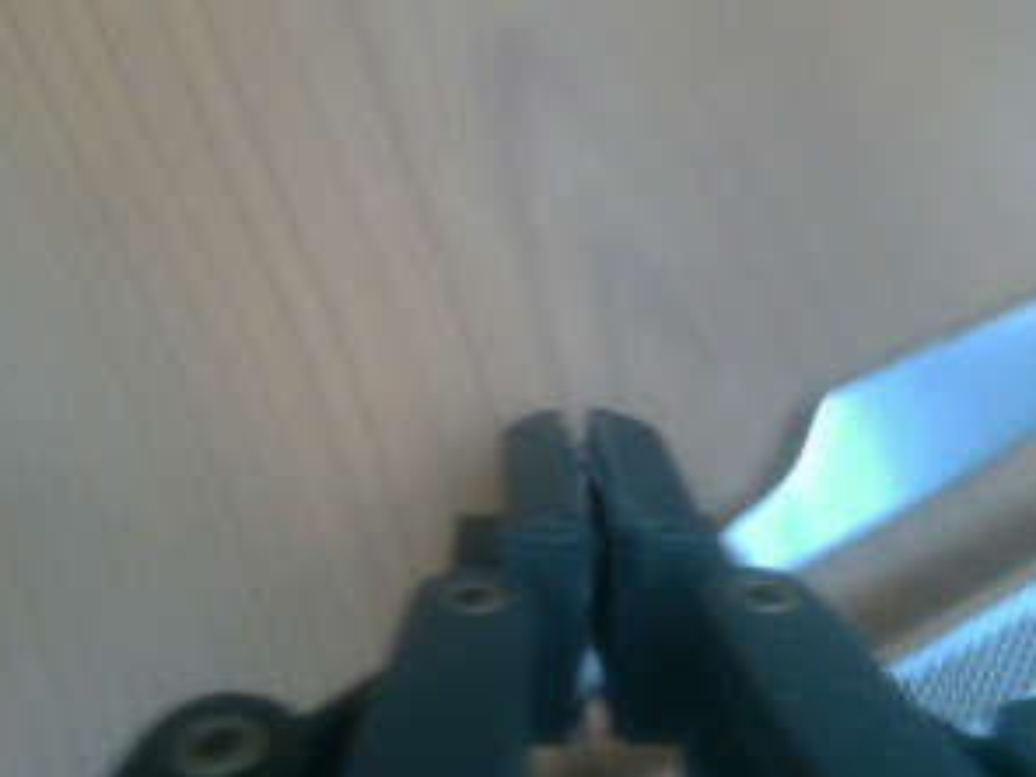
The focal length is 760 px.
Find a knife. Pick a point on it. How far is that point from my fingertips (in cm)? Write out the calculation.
Where the fingertips would meet: at (566, 464), depth ~ 11.2 cm
Knife: at (911, 428), depth ~ 12.6 cm
Forward = object depth - fingertip depth = 12.6 - 11.2 = 1.4 cm
Right of the fingertips ~ 5.9 cm
Down from the fingertips ~ -0.5 cm
Total distance = sqrt(forward**2 + right**2 + down**2) = sqrt(1.4**2 + 5.9**2 + (-0.5)**2) = 6.1 cm
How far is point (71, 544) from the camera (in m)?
0.124
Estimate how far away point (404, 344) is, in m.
0.132
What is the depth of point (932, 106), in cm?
14.4
